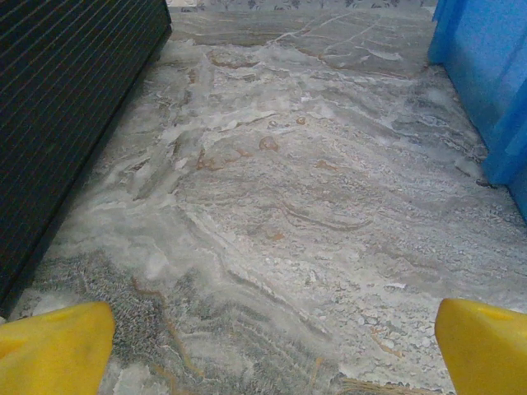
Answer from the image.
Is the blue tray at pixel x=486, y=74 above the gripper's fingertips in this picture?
yes

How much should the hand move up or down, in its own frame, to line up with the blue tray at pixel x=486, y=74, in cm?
up by 5.5 centimetres

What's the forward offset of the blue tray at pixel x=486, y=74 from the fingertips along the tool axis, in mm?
~153 millimetres

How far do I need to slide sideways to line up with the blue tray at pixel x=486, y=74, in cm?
right by 13.8 centimetres

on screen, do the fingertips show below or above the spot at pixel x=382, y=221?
below

